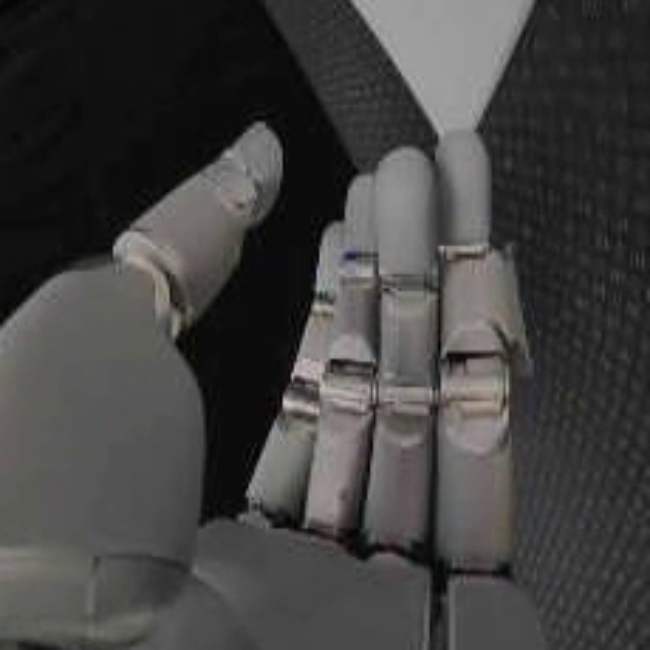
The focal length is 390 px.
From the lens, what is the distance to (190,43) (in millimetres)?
1045

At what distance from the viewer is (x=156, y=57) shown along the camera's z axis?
40.28 inches

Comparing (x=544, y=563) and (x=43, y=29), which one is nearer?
(x=544, y=563)

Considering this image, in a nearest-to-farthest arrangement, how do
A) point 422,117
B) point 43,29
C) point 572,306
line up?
point 572,306 → point 422,117 → point 43,29

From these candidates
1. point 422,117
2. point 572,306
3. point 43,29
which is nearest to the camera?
point 572,306

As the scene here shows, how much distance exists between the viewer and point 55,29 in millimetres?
1011

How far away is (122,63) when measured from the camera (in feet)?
3.287

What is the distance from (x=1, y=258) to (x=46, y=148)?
12.18 inches

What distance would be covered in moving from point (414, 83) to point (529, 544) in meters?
0.233

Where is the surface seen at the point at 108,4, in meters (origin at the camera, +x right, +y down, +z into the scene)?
(-0.737, -0.952, 1.065)

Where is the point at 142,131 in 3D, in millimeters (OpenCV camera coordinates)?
(-487, -433, 932)

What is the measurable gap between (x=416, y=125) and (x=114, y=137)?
1011 millimetres

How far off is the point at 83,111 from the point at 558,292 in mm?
1234

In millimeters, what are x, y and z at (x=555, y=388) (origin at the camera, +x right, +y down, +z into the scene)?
(116, 25, 180)

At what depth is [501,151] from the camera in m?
0.167

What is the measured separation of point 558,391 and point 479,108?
113mm

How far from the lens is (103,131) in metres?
0.931

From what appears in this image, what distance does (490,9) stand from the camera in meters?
0.133

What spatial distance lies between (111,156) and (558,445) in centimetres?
108.8

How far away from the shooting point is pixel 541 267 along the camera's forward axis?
0.168m

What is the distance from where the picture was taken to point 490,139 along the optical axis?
171 mm

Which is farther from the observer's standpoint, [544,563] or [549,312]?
[544,563]
